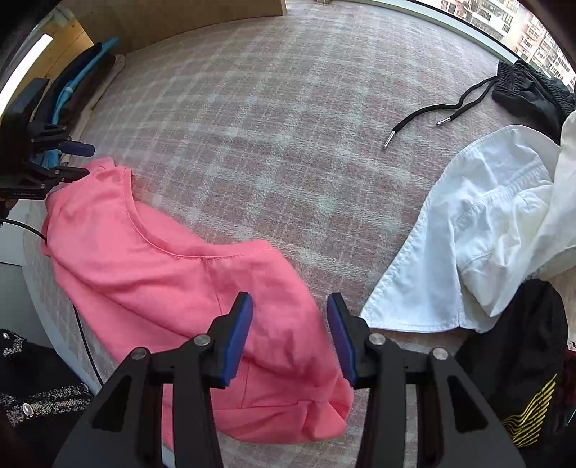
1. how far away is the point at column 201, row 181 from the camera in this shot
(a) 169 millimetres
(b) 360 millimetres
a
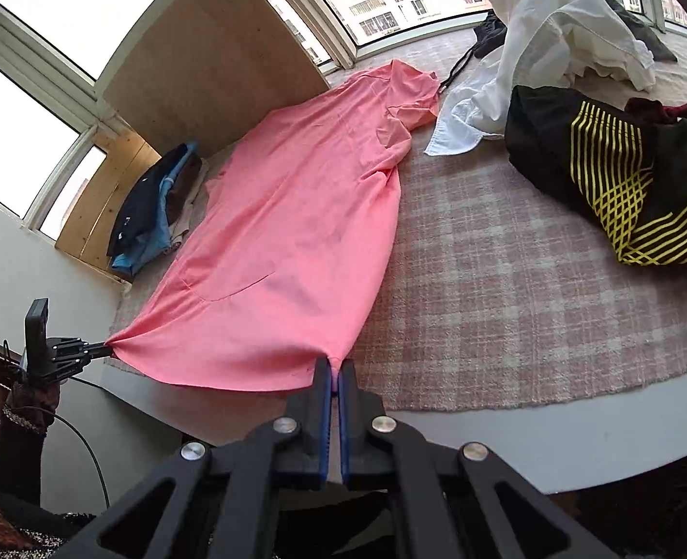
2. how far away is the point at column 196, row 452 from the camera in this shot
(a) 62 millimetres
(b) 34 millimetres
a
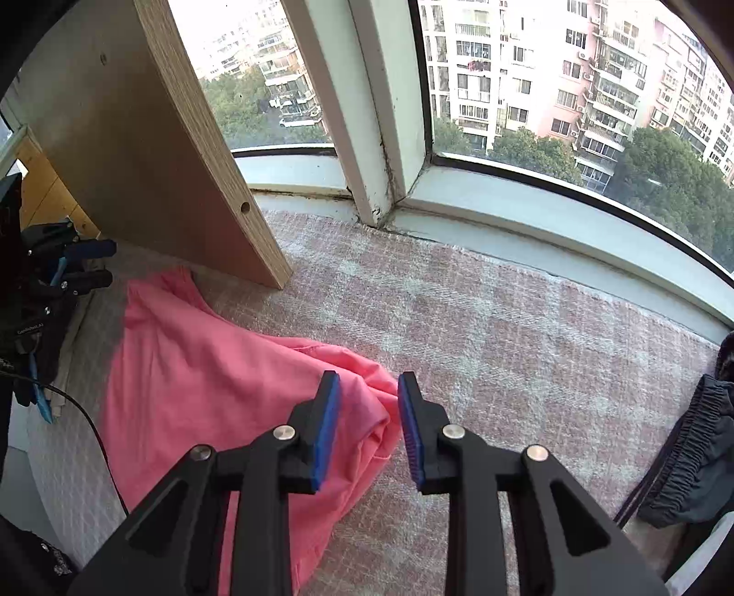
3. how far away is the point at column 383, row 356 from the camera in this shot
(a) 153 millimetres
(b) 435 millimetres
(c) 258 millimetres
a
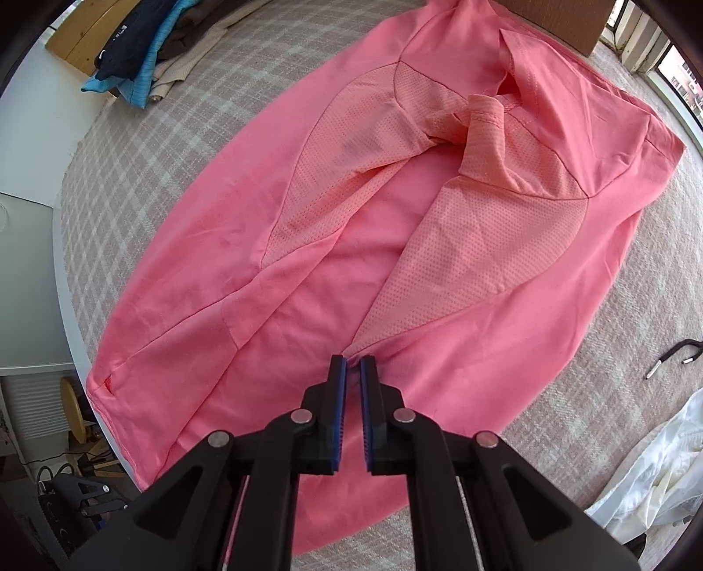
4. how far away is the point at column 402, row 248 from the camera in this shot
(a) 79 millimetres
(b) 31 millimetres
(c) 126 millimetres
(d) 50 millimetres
c
